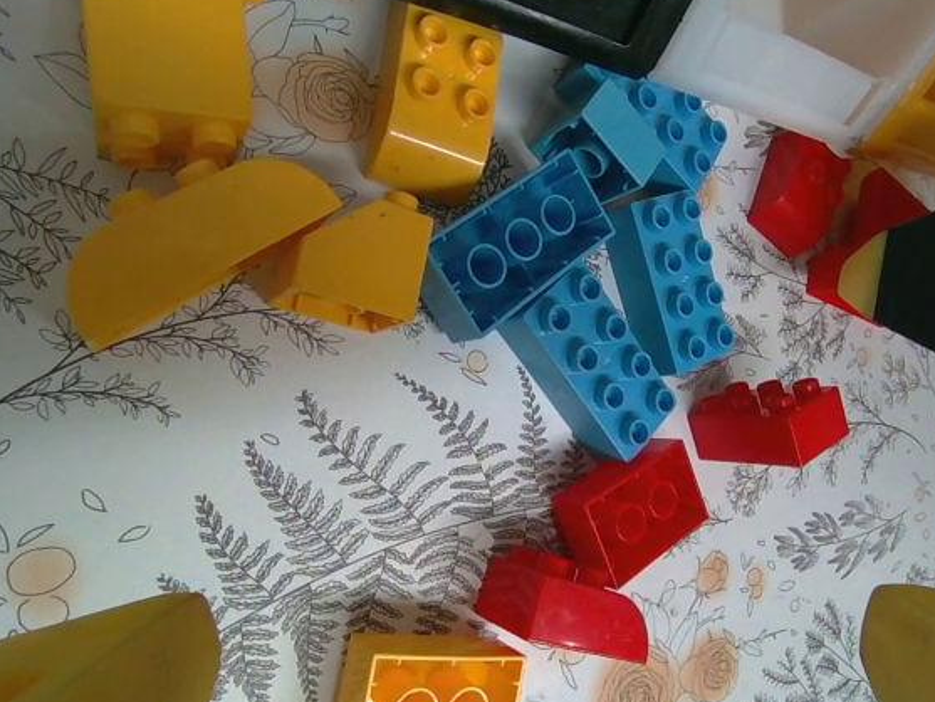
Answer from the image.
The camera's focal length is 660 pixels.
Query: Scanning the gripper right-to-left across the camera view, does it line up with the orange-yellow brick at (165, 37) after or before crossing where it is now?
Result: after
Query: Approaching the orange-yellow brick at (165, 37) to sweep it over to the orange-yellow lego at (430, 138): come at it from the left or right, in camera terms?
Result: left
